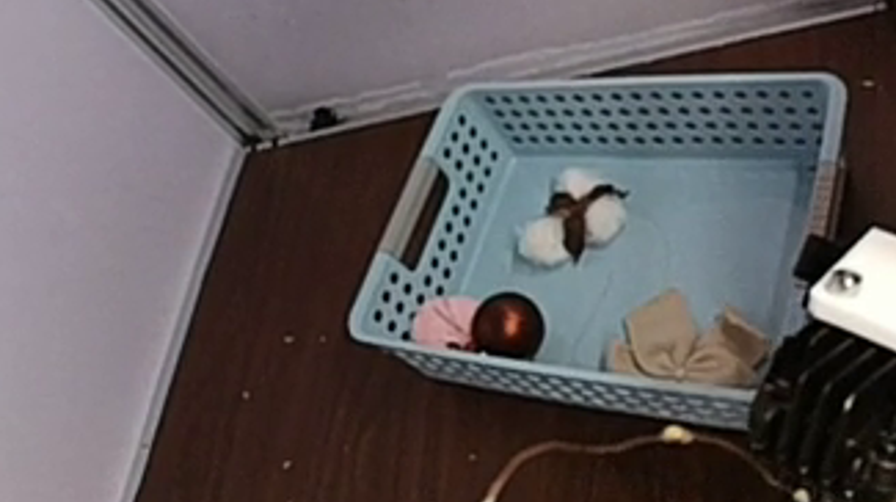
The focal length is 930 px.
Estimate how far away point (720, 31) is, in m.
0.755
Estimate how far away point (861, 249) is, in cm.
19.1
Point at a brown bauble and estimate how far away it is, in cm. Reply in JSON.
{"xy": [508, 321], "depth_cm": 58.8}
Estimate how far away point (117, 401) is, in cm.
76.4
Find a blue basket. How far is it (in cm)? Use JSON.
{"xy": [723, 161], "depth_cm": 62.9}
